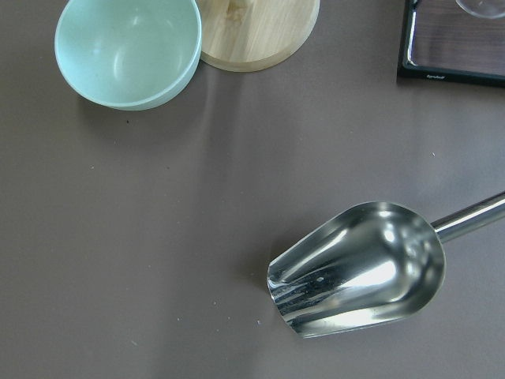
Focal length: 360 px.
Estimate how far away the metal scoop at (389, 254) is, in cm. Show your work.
True size ≈ 9.6 cm
Edges: (377, 202), (405, 317)
Size in pixels = √((405 − 377)² + (317 − 202)²) = 118 px
Depth = focal length × true size ÷ size in pixels = 360 × 9.6 ÷ 118 = 29.3 cm
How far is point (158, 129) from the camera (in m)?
0.369
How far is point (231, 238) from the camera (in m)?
0.348
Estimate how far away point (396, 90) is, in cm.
35.4
